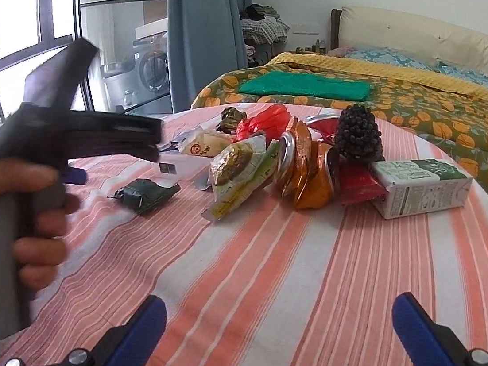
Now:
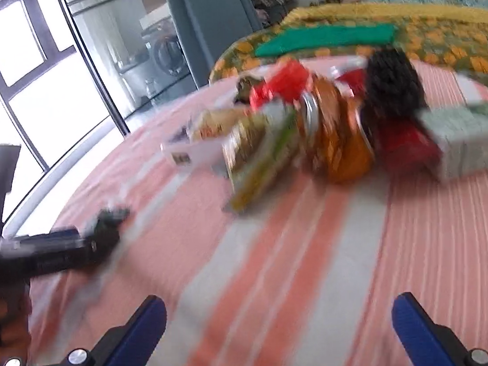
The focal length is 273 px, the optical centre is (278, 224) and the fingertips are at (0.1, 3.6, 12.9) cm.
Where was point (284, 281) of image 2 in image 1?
[251, 274]
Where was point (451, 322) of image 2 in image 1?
[384, 326]
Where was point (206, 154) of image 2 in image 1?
[191, 167]
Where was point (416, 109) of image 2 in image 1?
[372, 159]
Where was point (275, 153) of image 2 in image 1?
[255, 177]
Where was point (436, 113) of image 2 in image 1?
[389, 164]
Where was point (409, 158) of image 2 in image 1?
[361, 195]
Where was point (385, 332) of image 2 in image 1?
[330, 324]
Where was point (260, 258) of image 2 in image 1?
[232, 256]
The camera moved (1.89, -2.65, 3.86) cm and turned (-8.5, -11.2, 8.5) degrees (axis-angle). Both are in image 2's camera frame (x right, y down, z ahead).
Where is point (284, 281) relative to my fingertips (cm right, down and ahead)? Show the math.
Same point in image 1: (251, 274)
Lens distortion: small
Without the rotation = (251, 274) rotated by (8.5, 11.2, -8.5) degrees = (309, 232)
Shift in y = 232 - 281 = -49 px
Pixels from centre = 232 - 224 = 8 px
Depth = (focal length * move down - pixels from centre * move ahead) / shift = (273 * (-2.65) - 8 * 3.86) / (-49) = (-723.45 - 30.88) / (-49) = -754.33 / (-49) = 15.4 cm
Right of the camera = (x - centre x) * depth / focal length = (284 - 278) * 15.4 / 273 = 0.3 cm
Down from the camera = (y - centre y) * depth / focal length = (281 - 224) * 15.4 / 273 = 3.2 cm
Offset = (right, down, depth) - fingertips = (0.3, 3.2, 15.4) - (0.1, 3.6, 12.9) = (0.2, -0.4, 2.5) cm
Would closing now pinch that exact spot? no
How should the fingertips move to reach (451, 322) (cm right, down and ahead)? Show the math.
Same point in image 1: (384, 326)
Lens distortion: too large to triangulate
Depth by eye ~ 11.2 cm
Right of the camera ~ 8.9 cm
Down from the camera ~ 5.0 cm
Offset = (right, down, depth) - fingertips = (8.9, 5.0, 11.2) - (0.1, 3.6, 12.9) = (8.8, 1.4, -1.7) cm
Would closing now pinch that exact spot? no
